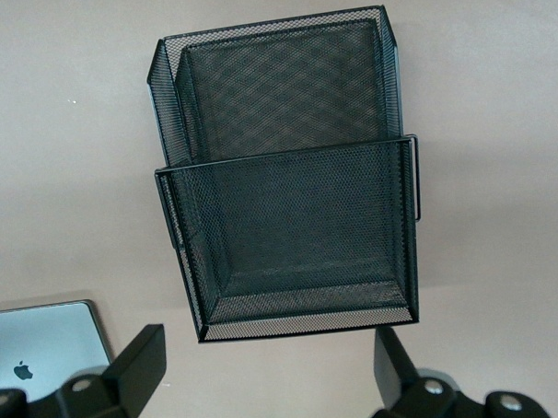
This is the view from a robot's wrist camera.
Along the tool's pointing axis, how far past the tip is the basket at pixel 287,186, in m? That'd be 0.342 metres.
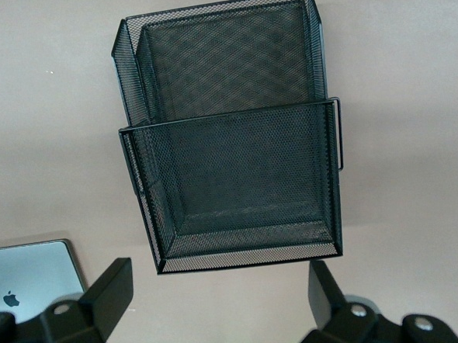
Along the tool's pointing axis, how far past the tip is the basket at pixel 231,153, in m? That'd be 0.346 metres.
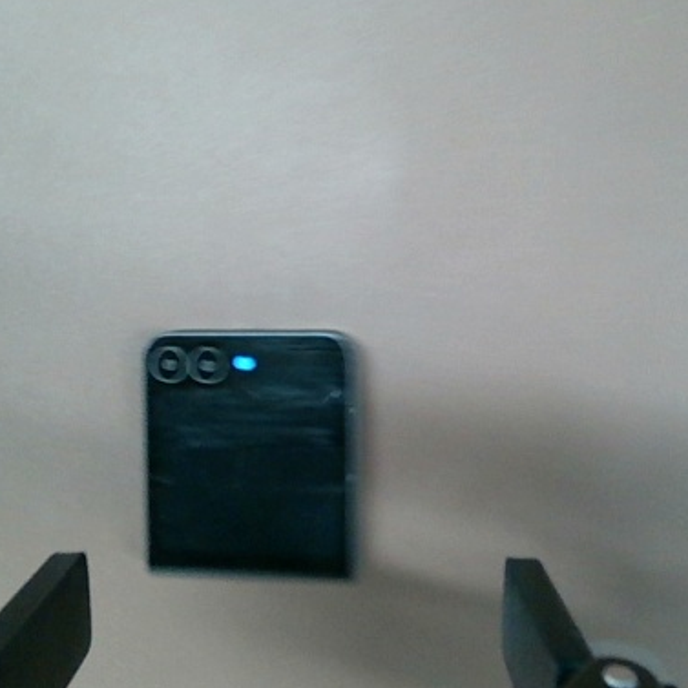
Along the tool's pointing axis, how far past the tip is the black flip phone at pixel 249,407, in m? That'd be 0.082 metres.
